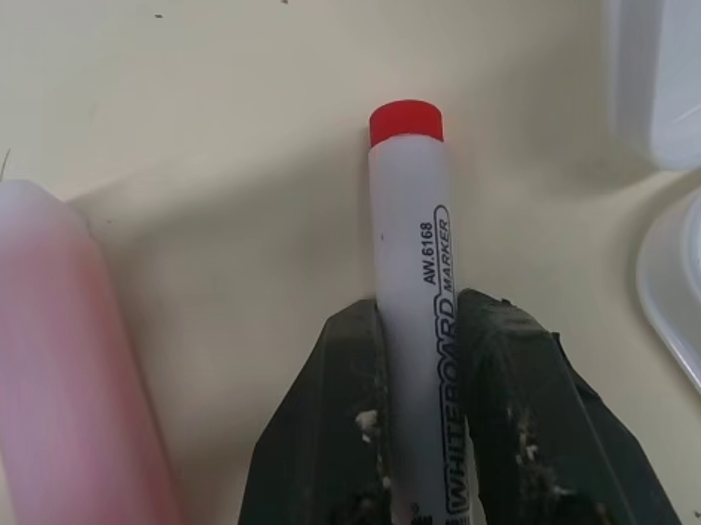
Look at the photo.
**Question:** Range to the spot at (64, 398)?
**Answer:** About 0.085 metres.

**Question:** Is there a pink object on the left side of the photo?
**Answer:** Yes, there is a pink object on the left side.

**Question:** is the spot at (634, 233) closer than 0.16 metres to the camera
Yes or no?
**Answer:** Yes.

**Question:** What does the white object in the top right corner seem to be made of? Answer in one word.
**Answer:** Plastic

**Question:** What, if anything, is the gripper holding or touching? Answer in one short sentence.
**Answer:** The gripper is holding a white whiteboard marker with a red end.

